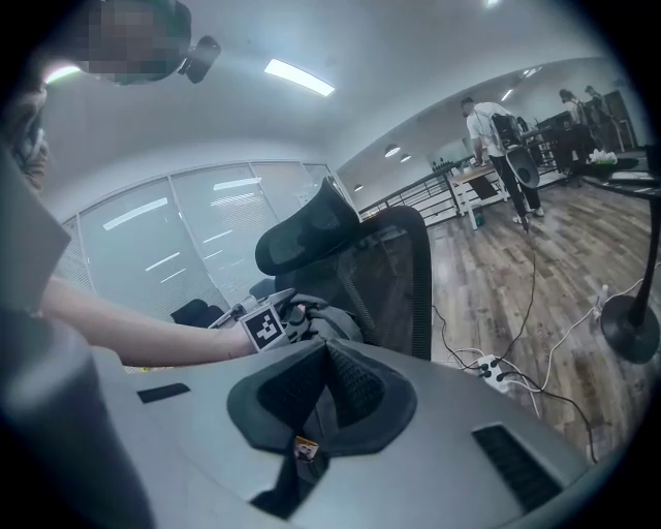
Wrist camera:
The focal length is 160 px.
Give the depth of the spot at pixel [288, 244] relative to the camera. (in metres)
Roughly 0.437m.
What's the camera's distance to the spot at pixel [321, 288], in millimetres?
Roughly 418mm.
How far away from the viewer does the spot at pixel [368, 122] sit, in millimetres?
Roughly 2644mm.
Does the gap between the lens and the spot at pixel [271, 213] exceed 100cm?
Yes.
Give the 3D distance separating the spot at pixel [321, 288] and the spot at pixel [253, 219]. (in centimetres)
Roughly 184.8cm.
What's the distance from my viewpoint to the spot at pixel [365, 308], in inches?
Roughly 13.0in.
